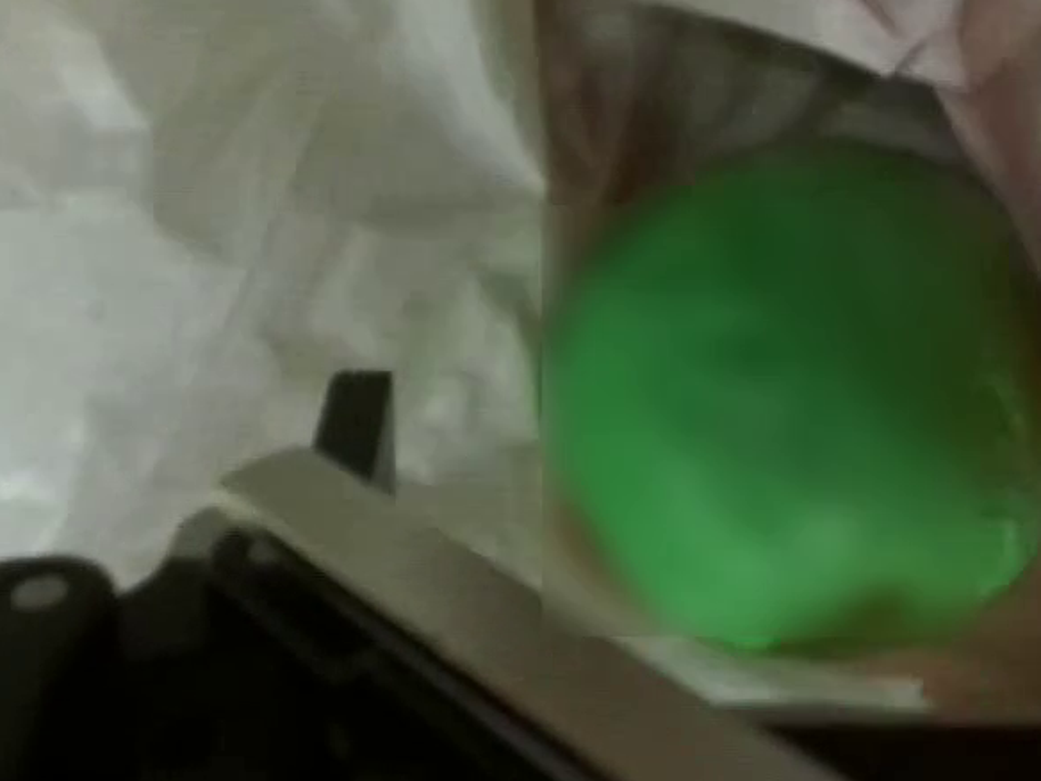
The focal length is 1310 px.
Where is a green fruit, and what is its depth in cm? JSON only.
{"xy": [808, 418], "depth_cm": 16.4}
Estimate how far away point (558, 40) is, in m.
0.20
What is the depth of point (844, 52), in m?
0.18
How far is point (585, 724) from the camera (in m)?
0.08
